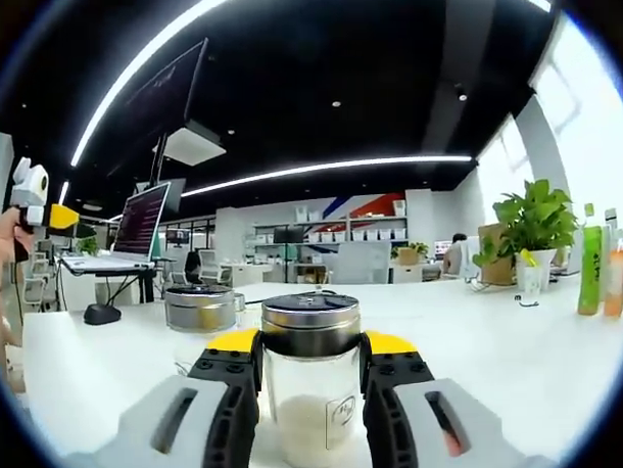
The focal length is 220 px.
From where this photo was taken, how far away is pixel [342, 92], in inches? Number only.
85.3

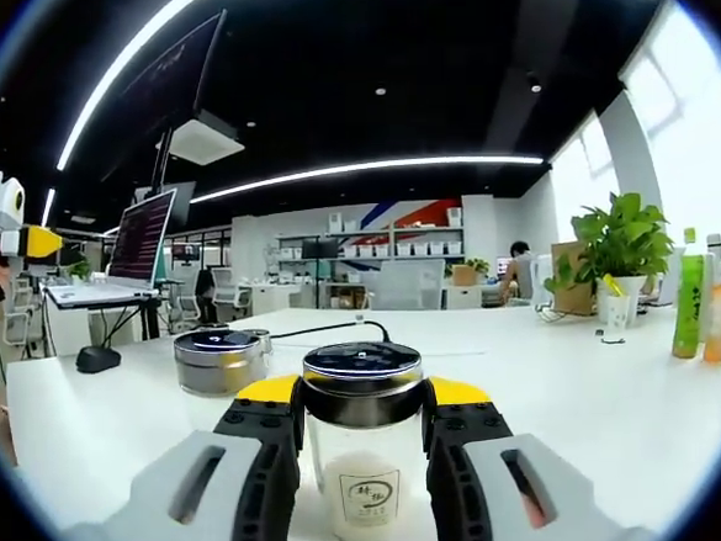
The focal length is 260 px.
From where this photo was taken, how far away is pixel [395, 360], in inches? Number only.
4.0

